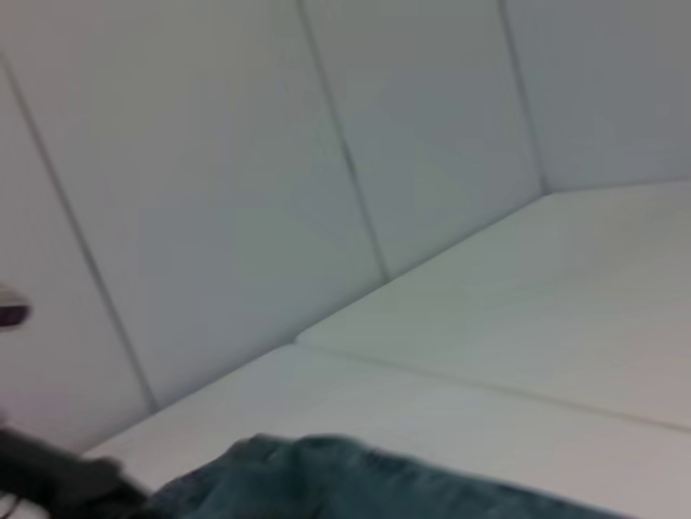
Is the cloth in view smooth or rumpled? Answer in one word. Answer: Rumpled
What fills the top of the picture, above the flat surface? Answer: It is a pale grey-white wall of panels with dark seams between them.
Is point x=502, y=278 at a shallower depth than the point at x=356, y=480? Answer: no
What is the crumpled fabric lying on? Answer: The fabric is lying on a white, flat surface.
